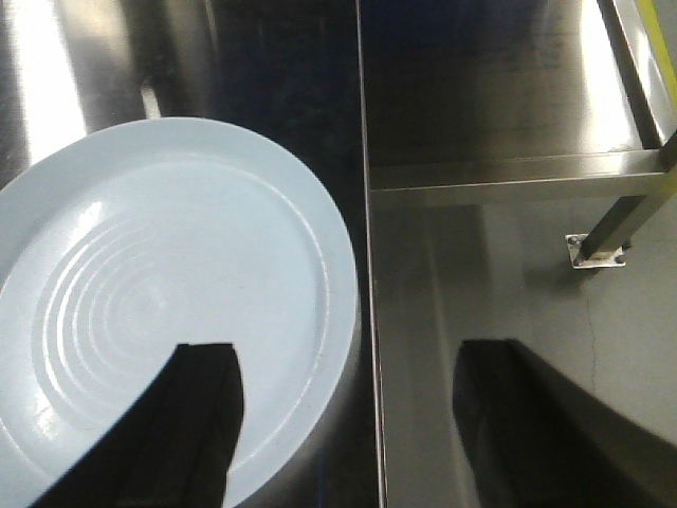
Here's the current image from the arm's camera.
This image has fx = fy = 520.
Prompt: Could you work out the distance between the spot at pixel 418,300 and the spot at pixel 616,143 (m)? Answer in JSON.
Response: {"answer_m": 0.460}

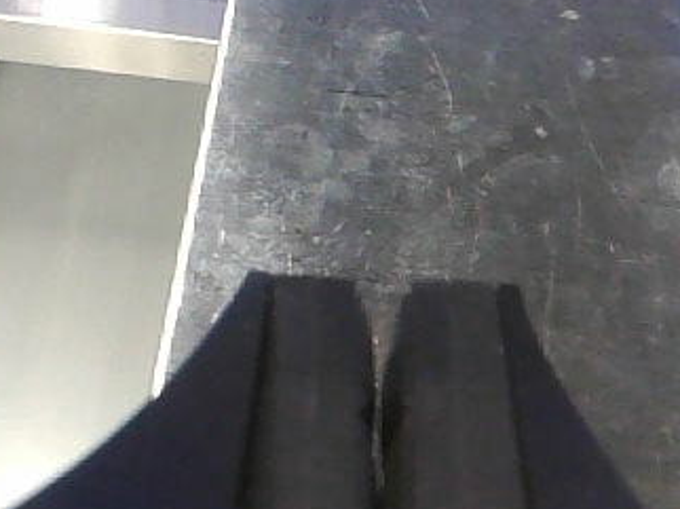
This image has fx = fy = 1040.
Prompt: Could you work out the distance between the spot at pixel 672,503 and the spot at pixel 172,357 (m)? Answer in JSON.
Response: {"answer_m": 0.112}

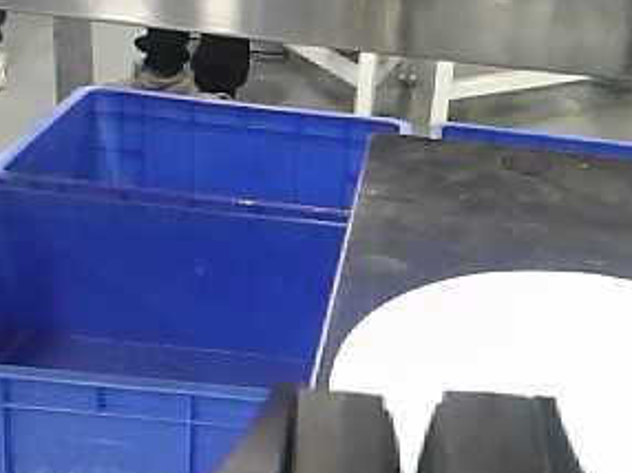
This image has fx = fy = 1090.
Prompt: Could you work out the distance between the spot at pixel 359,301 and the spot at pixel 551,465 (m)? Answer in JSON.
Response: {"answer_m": 0.351}

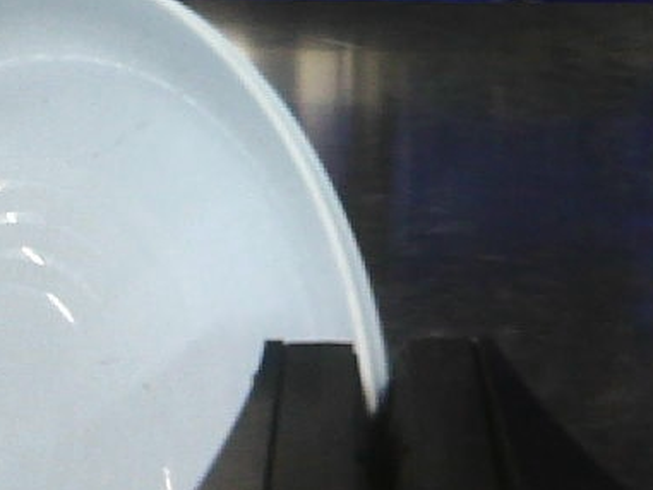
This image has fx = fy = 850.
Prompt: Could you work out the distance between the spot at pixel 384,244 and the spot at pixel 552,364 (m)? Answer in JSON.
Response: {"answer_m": 0.107}

